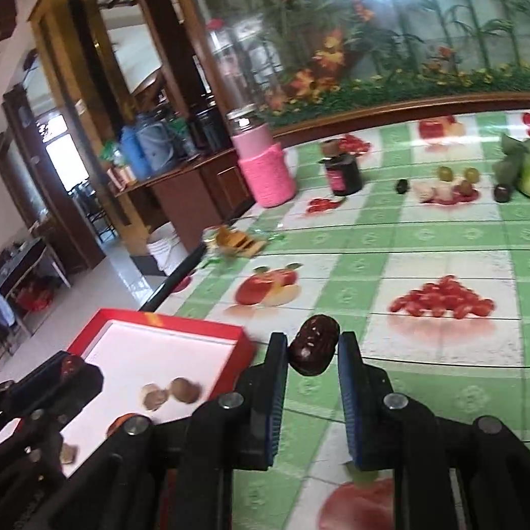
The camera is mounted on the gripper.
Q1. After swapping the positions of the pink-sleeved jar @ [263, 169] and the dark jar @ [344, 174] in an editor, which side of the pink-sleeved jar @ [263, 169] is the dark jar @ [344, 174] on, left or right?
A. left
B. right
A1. A. left

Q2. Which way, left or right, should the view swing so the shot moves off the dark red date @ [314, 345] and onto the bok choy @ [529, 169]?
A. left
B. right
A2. B. right

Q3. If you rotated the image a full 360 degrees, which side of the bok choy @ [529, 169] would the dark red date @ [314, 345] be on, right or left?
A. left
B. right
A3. A. left

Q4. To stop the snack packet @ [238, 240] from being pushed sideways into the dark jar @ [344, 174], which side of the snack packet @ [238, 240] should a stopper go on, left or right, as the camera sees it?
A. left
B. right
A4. B. right

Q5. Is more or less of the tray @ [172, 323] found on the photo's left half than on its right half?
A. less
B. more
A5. B. more

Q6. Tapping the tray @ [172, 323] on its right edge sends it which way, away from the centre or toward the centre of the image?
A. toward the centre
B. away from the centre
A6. B. away from the centre

